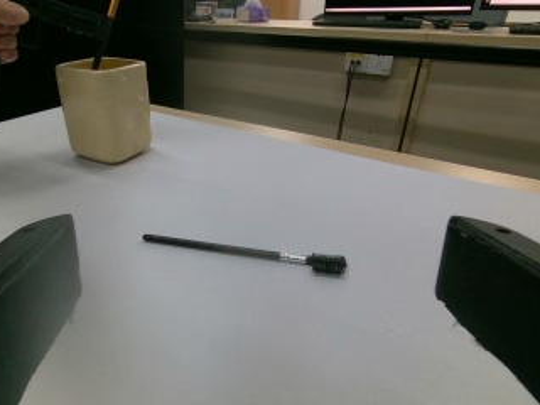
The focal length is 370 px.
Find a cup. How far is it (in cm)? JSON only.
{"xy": [103, 107], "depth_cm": 40.2}
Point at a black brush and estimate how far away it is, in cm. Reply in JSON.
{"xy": [247, 250], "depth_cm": 29.0}
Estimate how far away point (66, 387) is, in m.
0.192
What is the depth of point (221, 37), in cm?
130.3
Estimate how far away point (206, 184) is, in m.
0.399
